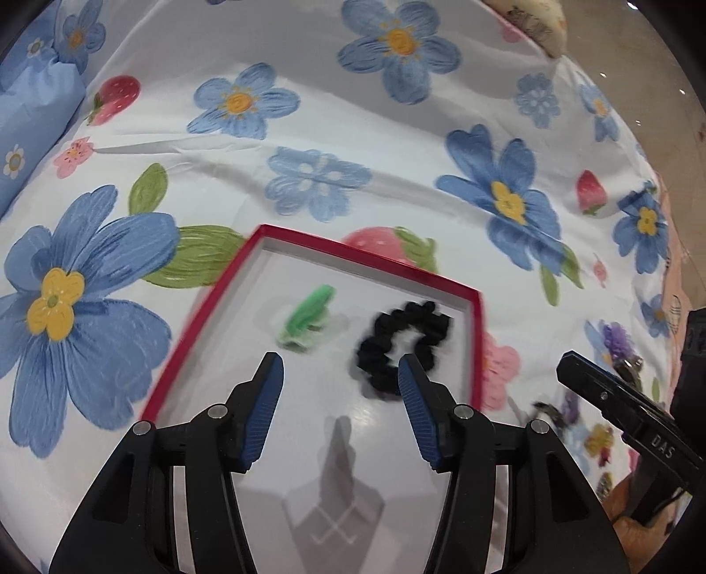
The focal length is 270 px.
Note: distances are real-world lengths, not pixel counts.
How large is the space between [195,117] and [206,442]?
0.374 metres

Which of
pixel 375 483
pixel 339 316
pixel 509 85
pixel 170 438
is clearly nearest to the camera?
pixel 170 438

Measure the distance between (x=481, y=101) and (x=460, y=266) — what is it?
0.287 metres

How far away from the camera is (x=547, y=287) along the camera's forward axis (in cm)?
29.4

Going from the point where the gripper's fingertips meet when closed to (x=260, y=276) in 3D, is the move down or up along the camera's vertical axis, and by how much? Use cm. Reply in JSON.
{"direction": "up", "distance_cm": 4.7}

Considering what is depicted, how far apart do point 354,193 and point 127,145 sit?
30.8 centimetres

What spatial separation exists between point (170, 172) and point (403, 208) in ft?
0.885

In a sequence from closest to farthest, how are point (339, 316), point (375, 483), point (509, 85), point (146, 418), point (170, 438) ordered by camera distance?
point (170, 438) < point (146, 418) < point (375, 483) < point (339, 316) < point (509, 85)

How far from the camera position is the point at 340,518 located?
13.1cm

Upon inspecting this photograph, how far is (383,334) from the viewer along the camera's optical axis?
196 millimetres

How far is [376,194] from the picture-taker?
290mm

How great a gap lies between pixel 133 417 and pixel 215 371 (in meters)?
0.075

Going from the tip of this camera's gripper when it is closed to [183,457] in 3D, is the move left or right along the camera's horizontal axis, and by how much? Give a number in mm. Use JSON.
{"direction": "left", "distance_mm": 47}

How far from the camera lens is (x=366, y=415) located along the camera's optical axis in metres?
0.177

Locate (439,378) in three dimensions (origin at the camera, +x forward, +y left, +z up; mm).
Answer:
(202, -80, -71)

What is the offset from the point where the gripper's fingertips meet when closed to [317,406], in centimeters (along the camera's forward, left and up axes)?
(4.5, 1.5, -4.5)

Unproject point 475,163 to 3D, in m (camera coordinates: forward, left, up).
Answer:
(0.359, -0.213, 0.200)

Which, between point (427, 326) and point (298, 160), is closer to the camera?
point (427, 326)

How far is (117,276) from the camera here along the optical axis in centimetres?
17.8

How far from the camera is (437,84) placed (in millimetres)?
287

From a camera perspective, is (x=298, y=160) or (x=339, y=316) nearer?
(x=339, y=316)

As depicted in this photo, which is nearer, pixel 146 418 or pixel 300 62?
pixel 146 418

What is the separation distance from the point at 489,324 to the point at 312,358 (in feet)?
0.574

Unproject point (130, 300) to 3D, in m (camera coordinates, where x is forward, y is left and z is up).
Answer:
(0.172, 0.170, -0.008)

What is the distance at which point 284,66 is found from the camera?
265 millimetres

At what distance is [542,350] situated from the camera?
234 mm

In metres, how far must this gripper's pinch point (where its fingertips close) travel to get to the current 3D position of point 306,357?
0.071
